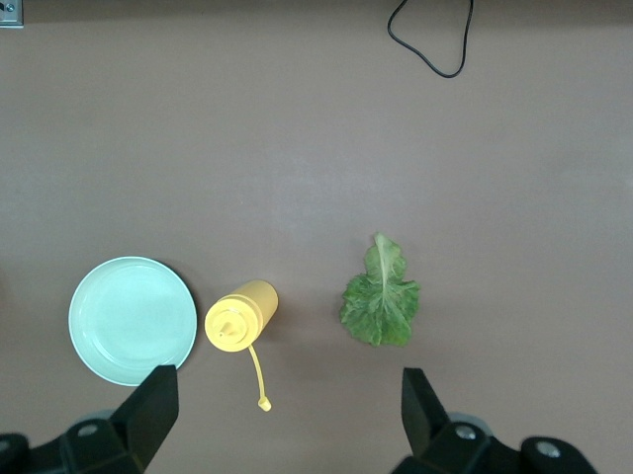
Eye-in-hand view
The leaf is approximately 0.108 m in width.
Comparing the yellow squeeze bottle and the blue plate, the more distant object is the blue plate.
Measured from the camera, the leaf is 0.576 m away.
